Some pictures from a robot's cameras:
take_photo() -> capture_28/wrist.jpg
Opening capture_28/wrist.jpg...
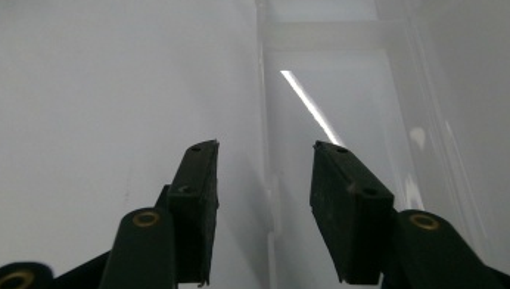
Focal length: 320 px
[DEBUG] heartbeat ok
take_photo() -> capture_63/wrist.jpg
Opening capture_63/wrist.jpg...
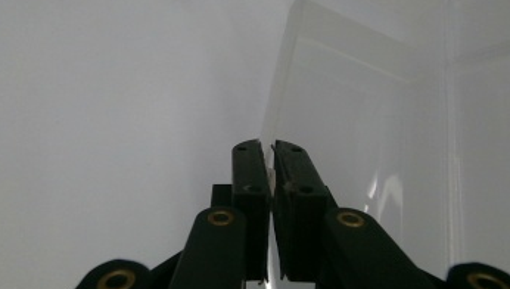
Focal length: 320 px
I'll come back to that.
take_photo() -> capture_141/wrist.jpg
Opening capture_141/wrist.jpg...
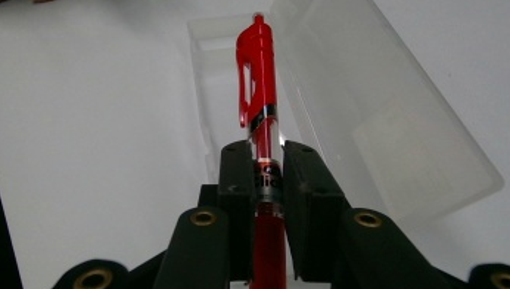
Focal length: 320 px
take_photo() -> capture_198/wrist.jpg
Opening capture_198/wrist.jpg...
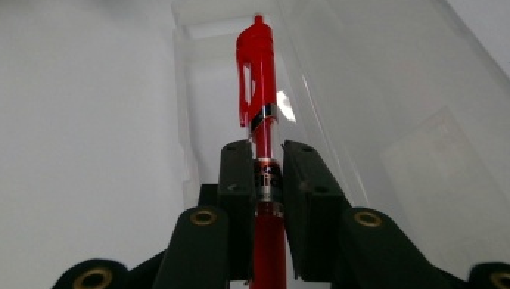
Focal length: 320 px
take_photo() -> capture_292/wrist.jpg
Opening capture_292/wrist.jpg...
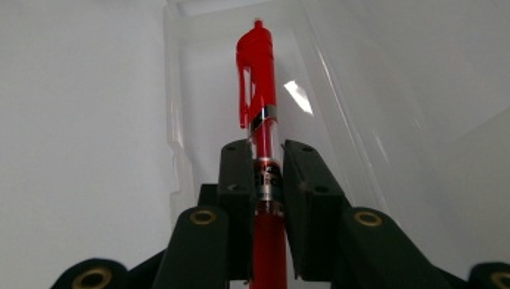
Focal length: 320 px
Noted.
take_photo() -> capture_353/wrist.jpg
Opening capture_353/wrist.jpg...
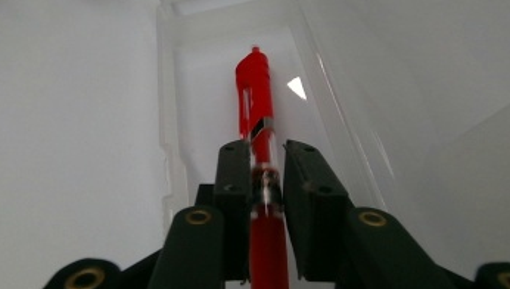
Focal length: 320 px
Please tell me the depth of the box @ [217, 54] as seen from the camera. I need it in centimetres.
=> 17.2
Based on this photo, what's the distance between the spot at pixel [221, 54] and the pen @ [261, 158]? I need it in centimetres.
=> 8.5
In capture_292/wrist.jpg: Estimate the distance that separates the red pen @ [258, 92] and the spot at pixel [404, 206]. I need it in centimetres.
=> 7.4
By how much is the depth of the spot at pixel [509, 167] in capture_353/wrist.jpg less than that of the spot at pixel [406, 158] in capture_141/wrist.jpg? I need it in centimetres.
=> 2.5
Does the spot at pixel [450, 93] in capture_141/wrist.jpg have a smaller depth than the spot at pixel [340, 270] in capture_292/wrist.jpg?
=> no
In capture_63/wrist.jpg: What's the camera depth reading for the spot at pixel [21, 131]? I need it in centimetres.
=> 14.1
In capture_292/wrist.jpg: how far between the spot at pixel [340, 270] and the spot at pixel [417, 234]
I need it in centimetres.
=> 6.9
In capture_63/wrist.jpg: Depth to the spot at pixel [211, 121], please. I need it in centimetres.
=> 16.0
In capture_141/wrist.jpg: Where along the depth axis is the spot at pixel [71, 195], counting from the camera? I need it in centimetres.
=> 19.6
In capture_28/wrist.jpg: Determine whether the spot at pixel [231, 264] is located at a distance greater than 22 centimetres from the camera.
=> no
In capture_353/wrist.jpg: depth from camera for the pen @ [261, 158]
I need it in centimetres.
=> 10.7
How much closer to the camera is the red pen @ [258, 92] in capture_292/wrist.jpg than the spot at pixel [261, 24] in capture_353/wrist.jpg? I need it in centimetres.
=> 4.9
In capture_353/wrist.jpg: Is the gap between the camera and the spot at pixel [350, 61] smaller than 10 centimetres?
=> no
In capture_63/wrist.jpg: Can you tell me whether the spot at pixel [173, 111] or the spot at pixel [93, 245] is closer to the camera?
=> spot at pixel [93, 245]
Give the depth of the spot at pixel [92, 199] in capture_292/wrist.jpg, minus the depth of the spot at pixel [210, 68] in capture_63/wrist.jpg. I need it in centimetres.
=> -3.5
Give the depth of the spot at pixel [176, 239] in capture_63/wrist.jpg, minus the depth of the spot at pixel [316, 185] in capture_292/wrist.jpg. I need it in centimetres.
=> 5.9
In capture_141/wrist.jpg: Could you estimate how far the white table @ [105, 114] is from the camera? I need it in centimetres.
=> 23.4
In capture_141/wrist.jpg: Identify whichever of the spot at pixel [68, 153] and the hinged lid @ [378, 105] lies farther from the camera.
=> spot at pixel [68, 153]
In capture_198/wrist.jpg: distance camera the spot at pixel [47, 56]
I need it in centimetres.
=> 22.0
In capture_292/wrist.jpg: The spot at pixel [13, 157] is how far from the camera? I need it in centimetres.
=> 15.1
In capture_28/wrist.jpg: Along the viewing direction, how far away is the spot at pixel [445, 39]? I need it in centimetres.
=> 17.9
